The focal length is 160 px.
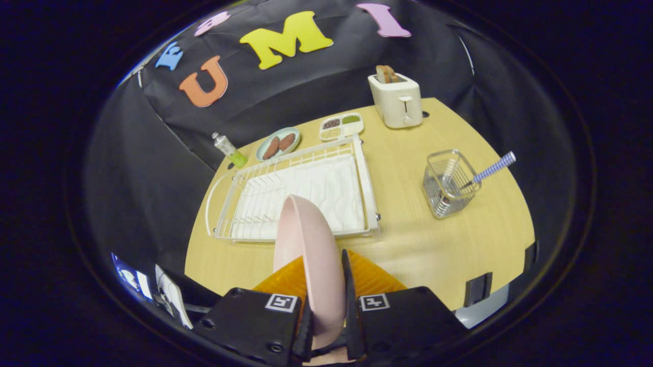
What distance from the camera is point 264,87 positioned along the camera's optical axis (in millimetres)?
556

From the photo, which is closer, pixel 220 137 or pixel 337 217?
pixel 337 217

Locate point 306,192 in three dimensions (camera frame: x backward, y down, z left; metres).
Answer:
(-0.402, 0.012, 0.060)

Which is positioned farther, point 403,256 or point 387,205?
point 387,205

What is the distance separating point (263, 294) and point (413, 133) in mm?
534

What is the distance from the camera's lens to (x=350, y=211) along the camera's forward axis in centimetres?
32.5

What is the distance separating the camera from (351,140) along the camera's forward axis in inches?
15.39

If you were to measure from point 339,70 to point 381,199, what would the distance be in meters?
0.627

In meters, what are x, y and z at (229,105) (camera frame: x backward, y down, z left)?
(-0.592, -0.471, 0.502)

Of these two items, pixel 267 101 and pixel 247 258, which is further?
pixel 267 101

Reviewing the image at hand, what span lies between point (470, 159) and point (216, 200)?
87.5 centimetres

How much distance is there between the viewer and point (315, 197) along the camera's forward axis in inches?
15.10

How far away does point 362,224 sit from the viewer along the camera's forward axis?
295 millimetres

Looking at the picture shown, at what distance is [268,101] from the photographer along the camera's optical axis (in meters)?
0.619

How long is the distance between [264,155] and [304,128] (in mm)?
224

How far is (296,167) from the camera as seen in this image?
467 millimetres

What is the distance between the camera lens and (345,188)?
14.59 inches

